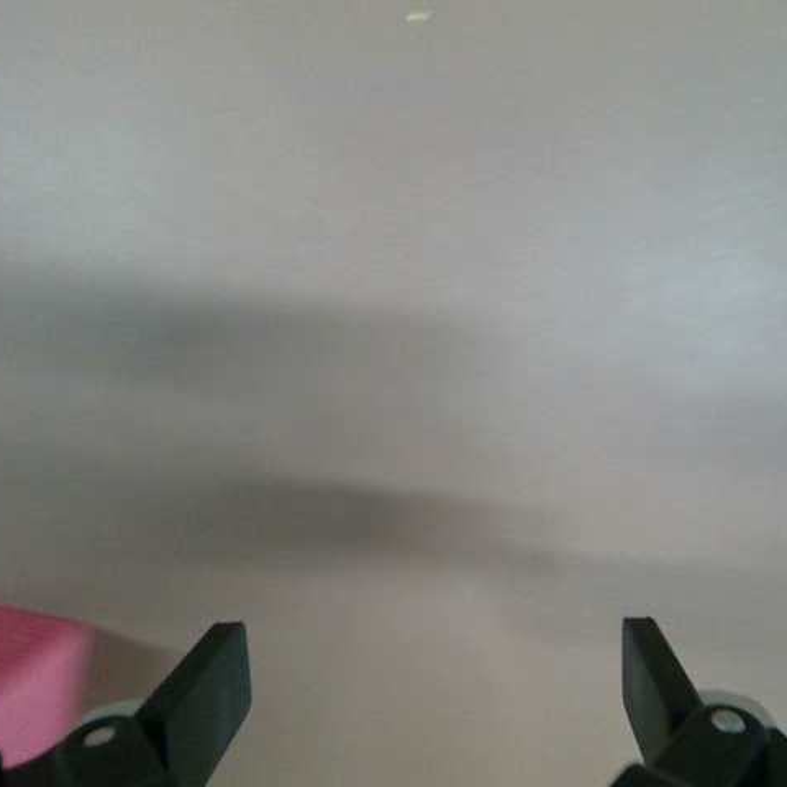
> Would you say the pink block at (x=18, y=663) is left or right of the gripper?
left
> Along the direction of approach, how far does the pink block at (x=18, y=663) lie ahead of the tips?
0.060 m ahead.
